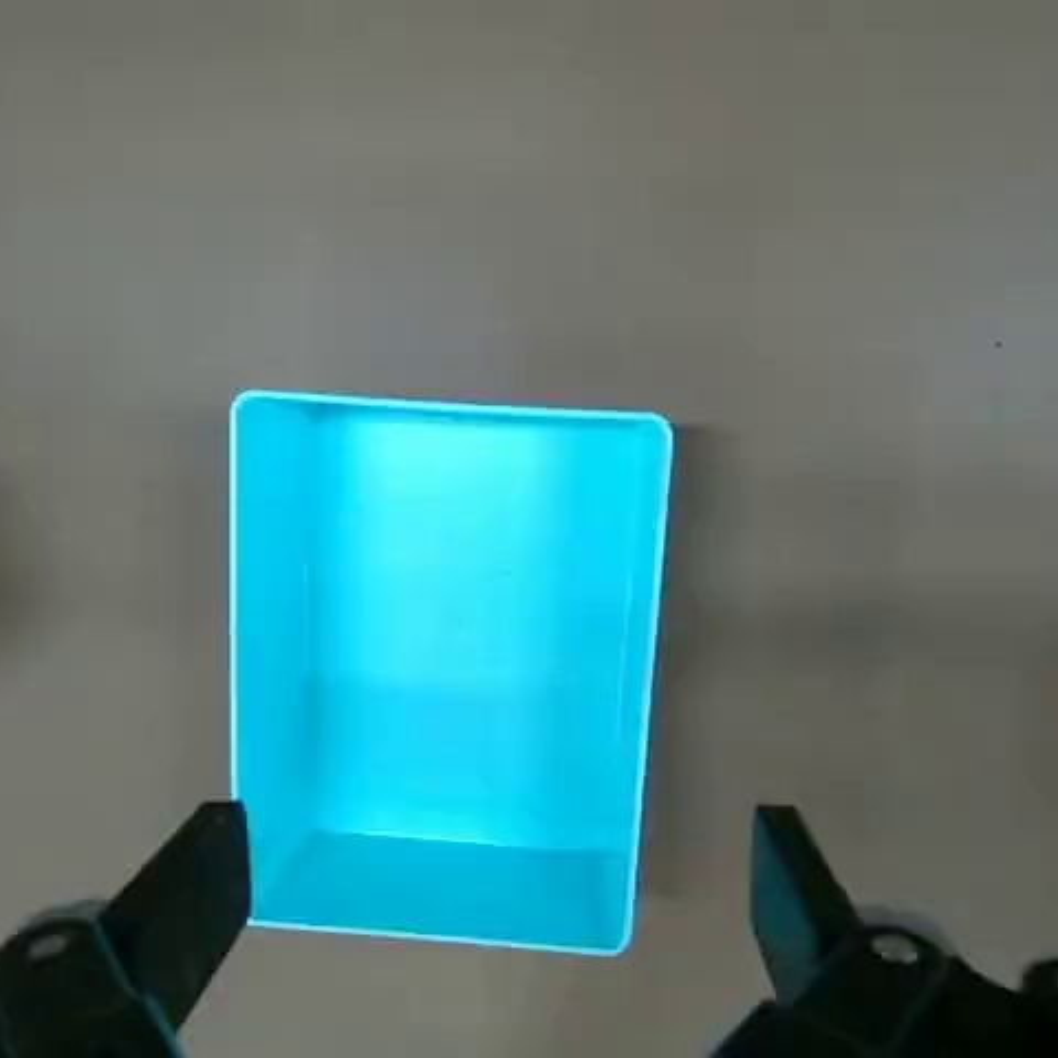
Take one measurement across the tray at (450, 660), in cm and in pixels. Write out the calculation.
True size ≈ 32.9 cm
Opposite edges: (422, 938), (453, 403)
Size in the image = sqrt((453 - 422)^2 + (938 - 403)^2) = 536 px
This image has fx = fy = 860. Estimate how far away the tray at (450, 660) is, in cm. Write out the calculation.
Distance from the camera = focal length * true size / size in the image = 860 * 32.9 / 536 = 52.8 cm
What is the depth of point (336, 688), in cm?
58.8
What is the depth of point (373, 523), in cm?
57.0
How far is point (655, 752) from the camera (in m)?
0.589
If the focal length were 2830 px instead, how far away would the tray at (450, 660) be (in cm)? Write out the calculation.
Distance from the camera = focal length * true size / size in the image = 2830 * 32.9 / 536 = 173.7 cm
